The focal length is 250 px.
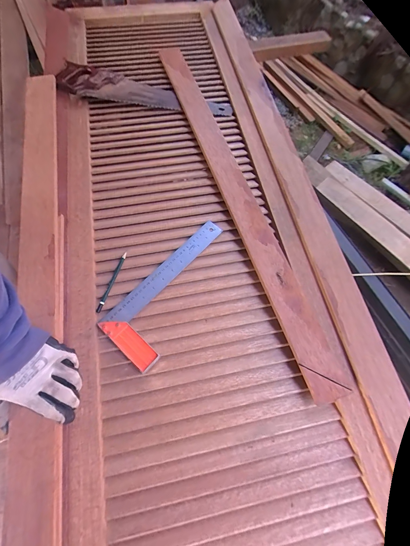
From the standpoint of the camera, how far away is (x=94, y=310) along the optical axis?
455 millimetres

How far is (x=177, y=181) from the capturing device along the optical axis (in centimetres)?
59.1

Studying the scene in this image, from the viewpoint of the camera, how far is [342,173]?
1814 millimetres

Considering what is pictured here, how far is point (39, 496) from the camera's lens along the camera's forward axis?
0.33 meters

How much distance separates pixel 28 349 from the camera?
0.36m

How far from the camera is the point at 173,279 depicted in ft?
1.61

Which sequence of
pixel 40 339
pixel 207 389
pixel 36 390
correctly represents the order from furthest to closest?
pixel 207 389, pixel 40 339, pixel 36 390

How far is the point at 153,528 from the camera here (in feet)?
1.15

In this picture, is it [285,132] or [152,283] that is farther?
[285,132]

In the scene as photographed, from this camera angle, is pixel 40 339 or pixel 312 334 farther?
pixel 312 334

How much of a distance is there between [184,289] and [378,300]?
51.20 inches

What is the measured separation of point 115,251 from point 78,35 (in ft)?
2.29

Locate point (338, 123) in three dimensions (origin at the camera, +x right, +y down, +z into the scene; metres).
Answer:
(1.168, -1.303, 2.194)

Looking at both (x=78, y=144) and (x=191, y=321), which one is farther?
(x=78, y=144)

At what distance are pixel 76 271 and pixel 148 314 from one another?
0.529 ft

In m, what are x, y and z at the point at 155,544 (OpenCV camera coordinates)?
(-0.067, 0.373, 0.346)

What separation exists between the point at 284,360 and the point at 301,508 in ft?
0.67

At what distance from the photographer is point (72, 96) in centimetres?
62.8

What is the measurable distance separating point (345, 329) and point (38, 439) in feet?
1.67

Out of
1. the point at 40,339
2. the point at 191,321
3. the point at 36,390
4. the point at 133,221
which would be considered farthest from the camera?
the point at 133,221

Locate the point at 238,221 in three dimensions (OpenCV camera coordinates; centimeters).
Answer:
(6.7, -10.4, 51.1)

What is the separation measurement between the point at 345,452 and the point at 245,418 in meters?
0.16

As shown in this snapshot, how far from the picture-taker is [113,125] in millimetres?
653
